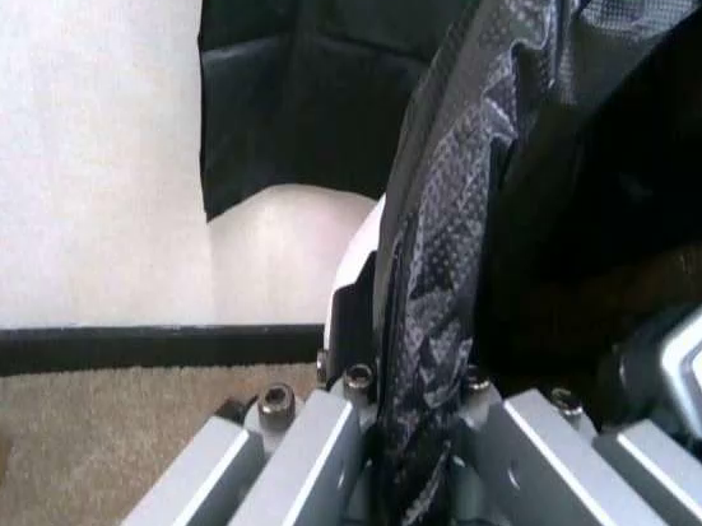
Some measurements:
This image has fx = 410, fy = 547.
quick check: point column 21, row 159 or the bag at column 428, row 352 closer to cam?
The bag at column 428, row 352.

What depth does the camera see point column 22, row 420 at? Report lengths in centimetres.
Approx. 42.8 centimetres.

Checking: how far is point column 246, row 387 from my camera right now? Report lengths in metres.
Approx. 0.513 metres.

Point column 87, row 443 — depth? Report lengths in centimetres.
Approx. 42.9 centimetres.

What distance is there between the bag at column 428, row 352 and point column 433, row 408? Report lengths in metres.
Approx. 0.009 metres.

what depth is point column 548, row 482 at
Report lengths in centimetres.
Approx. 6.9 centimetres.

